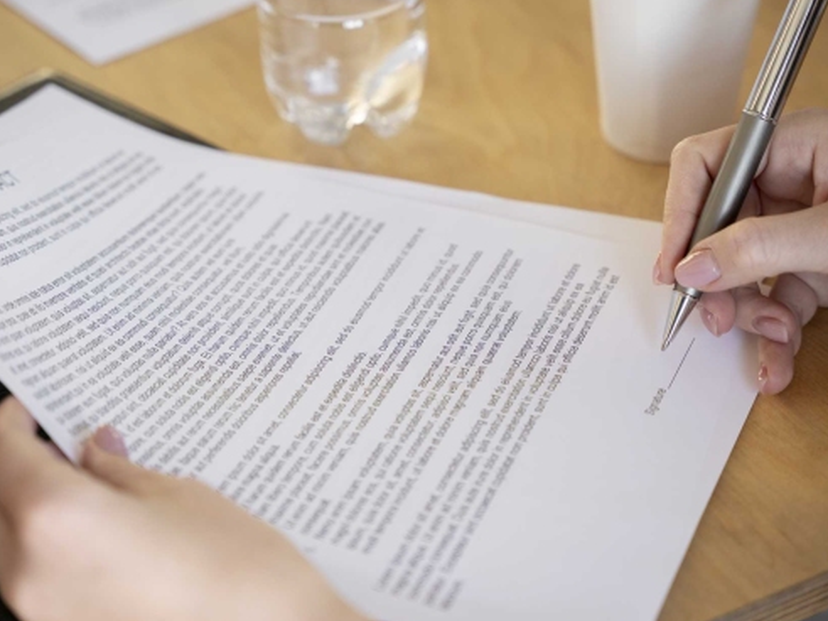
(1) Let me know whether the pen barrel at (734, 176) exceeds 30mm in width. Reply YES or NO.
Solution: NO
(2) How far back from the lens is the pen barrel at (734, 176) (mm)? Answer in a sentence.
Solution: The camera is 521mm from the pen barrel at (734, 176).
